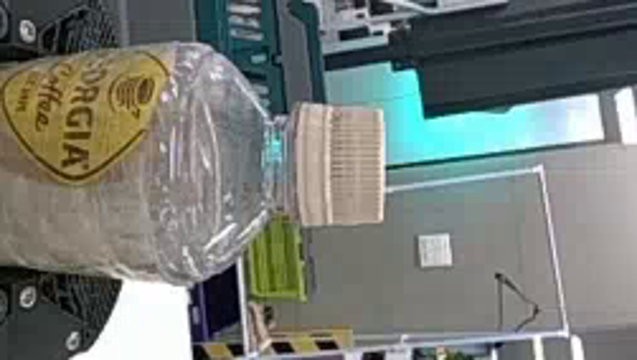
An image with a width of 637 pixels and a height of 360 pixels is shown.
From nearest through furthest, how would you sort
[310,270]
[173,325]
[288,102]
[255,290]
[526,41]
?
[288,102] → [173,325] → [526,41] → [255,290] → [310,270]

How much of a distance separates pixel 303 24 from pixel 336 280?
1833mm

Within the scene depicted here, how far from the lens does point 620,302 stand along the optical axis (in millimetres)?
2076

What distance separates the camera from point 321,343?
2214mm

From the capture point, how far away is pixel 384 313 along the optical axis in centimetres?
224.4

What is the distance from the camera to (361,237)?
7.470 feet

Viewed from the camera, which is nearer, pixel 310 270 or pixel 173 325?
pixel 173 325

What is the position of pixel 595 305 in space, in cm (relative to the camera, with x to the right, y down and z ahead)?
(105.0, 47.6, 209.5)

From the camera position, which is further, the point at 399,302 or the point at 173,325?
the point at 399,302

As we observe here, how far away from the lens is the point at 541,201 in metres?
2.072

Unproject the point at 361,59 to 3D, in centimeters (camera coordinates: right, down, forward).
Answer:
(12.0, -33.5, 151.8)

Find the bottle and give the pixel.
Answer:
[79,173]

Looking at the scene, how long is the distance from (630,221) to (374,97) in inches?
43.35

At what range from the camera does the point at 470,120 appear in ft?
7.455

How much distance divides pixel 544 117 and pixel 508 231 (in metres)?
0.492

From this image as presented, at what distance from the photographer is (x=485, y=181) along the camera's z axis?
2195 mm

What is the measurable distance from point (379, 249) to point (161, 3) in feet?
6.754

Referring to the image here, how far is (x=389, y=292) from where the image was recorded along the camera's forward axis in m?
2.243
